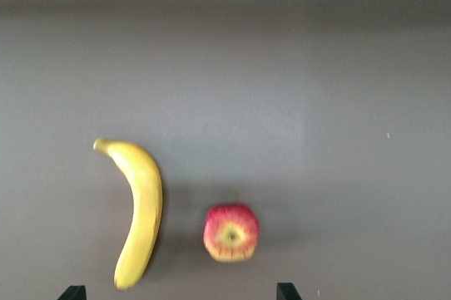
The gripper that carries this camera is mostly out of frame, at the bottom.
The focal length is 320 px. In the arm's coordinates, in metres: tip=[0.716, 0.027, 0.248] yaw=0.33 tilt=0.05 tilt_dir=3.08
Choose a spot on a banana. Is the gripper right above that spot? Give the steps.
Banana: at (141, 213)
Where the gripper would land: (205, 204)
Offset right in the image ≈ -0.074 m
Offset up in the image ≈ -0.002 m
Image right, in the arm's axes = (cos(yaw), sin(yaw)) = (cos(0.33), sin(0.33)) = (0.946, 0.324)
Image up, in the arm's axes = (-sin(yaw), cos(yaw)) = (-0.324, 0.946)
Move = offset right × image right + offset up × image up = -0.074 × (0.946, 0.324) + (-0.002) × (-0.324, 0.946) = (-0.069, -0.026) m
Goal = tip + move = (0.716, 0.027) + (-0.069, -0.026) = (0.647, 0.001) m
Length of the move = √((-0.069)² + (-0.026)²) = 0.074 m
Lined up (within 0.02 m)? 0.074 ≥ 0.02, so no
